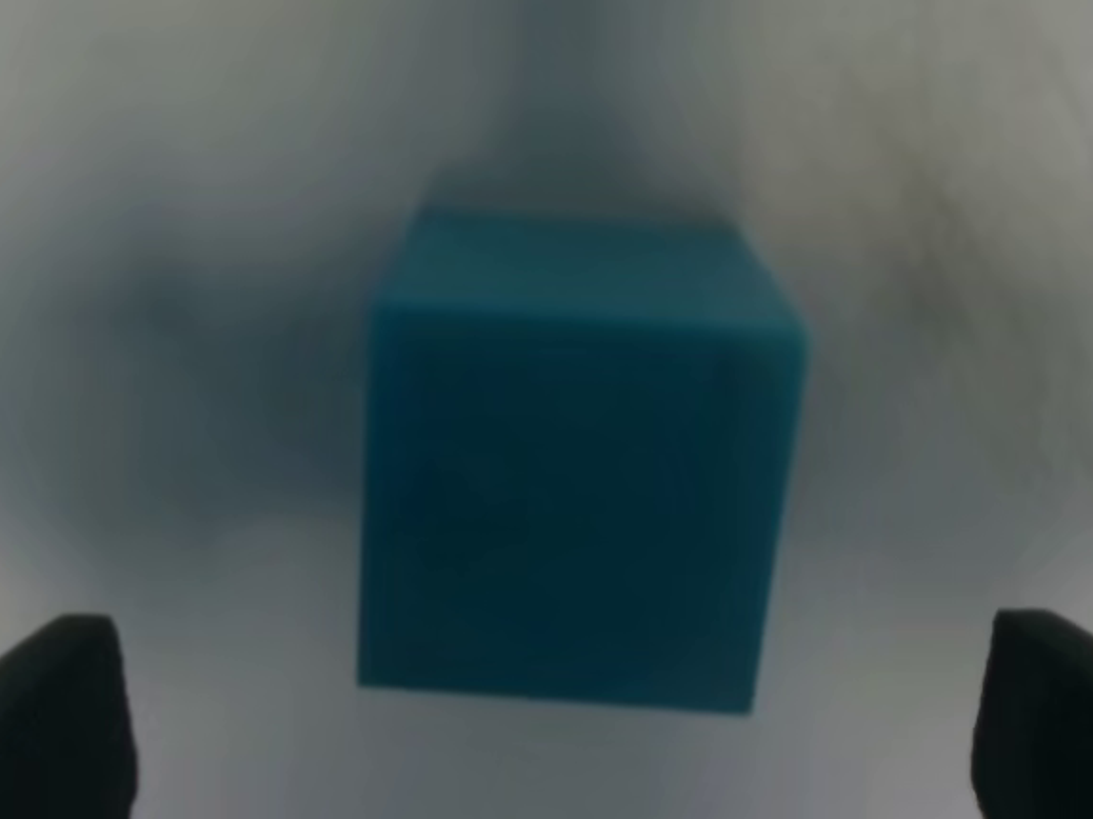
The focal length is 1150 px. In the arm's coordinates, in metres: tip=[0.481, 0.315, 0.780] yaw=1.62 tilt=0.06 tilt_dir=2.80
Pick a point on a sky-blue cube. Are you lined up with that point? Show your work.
Sky-blue cube: at (576, 456)
Spot straight below the gripper: (569, 650)
Error right in the image ≈ 0.000 m
Error up in the image ≈ 0.025 m
Image right, in the arm's axes = (cos(yaw), sin(yaw)) = (cos(1.62), sin(1.62)) = (-0.049, 0.999)
Image up, in the arm's axes = (-sin(yaw), cos(yaw)) = (-0.999, -0.049)
Move = error right * image right + error up * image up = 0.000 * (-0.049, 0.999) + 0.025 * (-0.999, -0.049) = (-0.025, -0.001) m
Target = tip + move = (0.481, 0.315) + (-0.025, -0.001) = (0.456, 0.314) m
Distance to move = sqrt((-0.025)^2 + (-0.001)^2) = 0.025 m
Lined up (within 0.02 m)? 0.025 >= 0.02, so no
